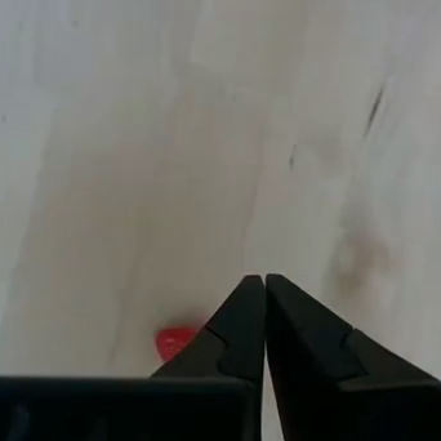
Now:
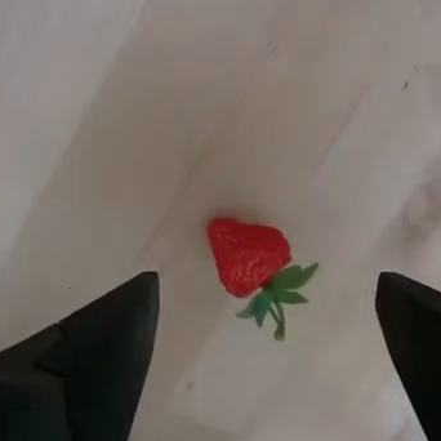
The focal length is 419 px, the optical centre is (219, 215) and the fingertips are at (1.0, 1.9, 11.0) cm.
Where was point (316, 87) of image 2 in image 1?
[213, 184]
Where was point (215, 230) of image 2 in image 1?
[163, 341]
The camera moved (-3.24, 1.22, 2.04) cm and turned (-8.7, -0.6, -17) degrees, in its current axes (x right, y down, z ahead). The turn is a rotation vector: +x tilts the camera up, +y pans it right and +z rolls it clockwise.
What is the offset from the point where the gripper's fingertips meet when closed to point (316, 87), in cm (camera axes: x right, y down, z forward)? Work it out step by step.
Same point in image 1: (213, 184)
Lens distortion: small
Without the rotation = (213, 184) rotated by (8.7, 0.6, 17) degrees = (236, 120)
Shift in x = 236 − 316 = -80 px
Pixels from centre = 236 − 219 = 17 px
Depth = (focal length × move right − pixels from centre × move ahead) / shift = (419 × (-3.24) − 17 × 2.04) / (-80) = (-1357.56 − 34.68) / (-80) = -1392.24 / (-80) = 17.4 cm
Right of the camera = (x − centre x) × depth / focal length = (316 − 219) × 17.4 / 419 = 4.0 cm
Down from the camera = (y − centre y) × depth / focal length = (87 − 215) × 17.4 / 419 = -5.3 cm
Offset = (right, down, depth) − fingertips = (4.0, -5.3, 17.4) − (1.0, 1.9, 11.0) = (3.0, -7.2, 6.4) cm
If I closed now, would that point be between the fingertips? no
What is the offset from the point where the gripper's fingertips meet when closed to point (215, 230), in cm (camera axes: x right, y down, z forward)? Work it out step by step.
Same point in image 1: (163, 341)
Lens distortion: small
Without the rotation = (163, 341) rotated by (8.7, 0.6, 17) degrees = (145, 255)
Shift in x = 145 − 215 = -70 px
Pixels from centre = 145 − 219 = -74 px
Depth = (focal length × move right − pixels from centre × move ahead) / shift = (419 × (-3.24) − (-74) × 2.04) / (-70) = (-1357.56 − (-150.96)) / (-70) = -1206.6 / (-70) = 17.2 cm
Right of the camera = (x − centre x) × depth / focal length = (215 − 219) × 17.2 / 419 = -0.2 cm
Down from the camera = (y − centre y) × depth / focal length = (230 − 215) × 17.2 / 419 = 0.6 cm
Offset = (right, down, depth) − fingertips = (-0.2, 0.6, 17.2) − (1.0, 1.9, 11.0) = (-1.2, -1.3, 6.2) cm
If I closed now, would that point be between the fingertips? no
